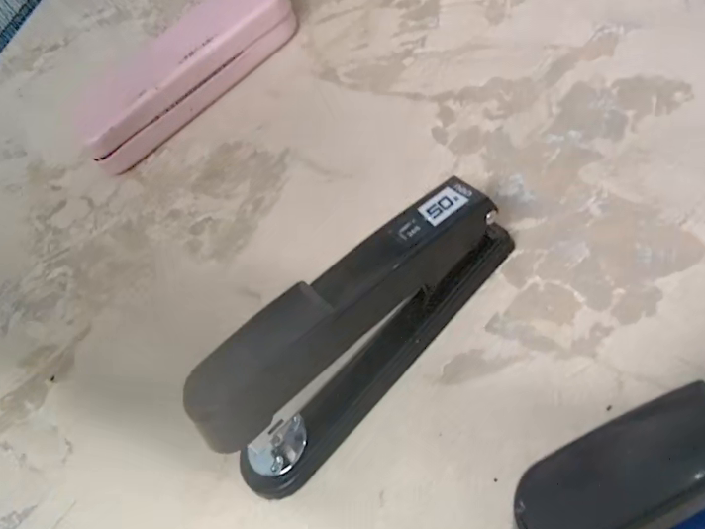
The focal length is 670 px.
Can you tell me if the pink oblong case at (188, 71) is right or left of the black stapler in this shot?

left

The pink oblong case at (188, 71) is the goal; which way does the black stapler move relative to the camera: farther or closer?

farther

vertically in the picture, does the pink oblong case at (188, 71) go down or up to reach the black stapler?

down

